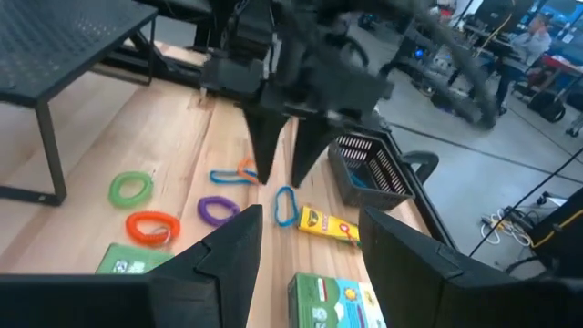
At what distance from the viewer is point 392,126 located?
2.97 m

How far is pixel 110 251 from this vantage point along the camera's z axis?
26.7cm

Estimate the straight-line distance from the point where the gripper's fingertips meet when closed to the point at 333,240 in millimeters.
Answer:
313

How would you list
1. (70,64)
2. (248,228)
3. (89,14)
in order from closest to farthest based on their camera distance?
(248,228)
(70,64)
(89,14)

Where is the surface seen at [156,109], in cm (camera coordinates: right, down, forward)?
(-22.5, -9.5, 49.8)

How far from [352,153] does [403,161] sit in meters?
0.11

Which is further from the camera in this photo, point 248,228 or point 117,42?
point 117,42

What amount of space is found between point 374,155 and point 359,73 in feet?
1.21

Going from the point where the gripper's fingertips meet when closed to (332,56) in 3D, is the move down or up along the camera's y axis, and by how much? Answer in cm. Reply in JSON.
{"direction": "up", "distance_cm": 10.6}

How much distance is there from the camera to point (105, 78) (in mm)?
518

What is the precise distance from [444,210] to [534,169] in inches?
84.78

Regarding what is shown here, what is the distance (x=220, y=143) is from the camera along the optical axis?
486mm

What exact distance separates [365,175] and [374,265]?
0.48 m

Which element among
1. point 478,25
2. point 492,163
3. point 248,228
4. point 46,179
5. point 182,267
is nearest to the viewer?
point 182,267

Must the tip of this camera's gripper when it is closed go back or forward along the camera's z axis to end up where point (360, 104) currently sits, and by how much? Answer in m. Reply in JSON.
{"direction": "forward", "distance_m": 0.134}

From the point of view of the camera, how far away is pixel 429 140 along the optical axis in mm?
3050

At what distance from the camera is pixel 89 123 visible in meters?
0.42

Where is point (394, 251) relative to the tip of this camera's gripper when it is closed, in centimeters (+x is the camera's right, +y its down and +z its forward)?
(1.8, 0.4, -3.1)

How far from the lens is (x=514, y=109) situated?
5.19m

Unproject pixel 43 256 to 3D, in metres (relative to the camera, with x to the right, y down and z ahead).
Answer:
(-0.228, 0.084, 0.271)

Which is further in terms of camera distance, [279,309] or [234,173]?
[234,173]

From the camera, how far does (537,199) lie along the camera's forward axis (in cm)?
269.2

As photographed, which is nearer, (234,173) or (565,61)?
(234,173)

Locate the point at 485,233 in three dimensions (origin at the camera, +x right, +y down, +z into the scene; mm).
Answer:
(1376, 475, 2055)

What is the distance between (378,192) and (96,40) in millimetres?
411

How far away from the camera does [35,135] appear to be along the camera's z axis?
14.71 inches

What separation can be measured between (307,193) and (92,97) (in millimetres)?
374
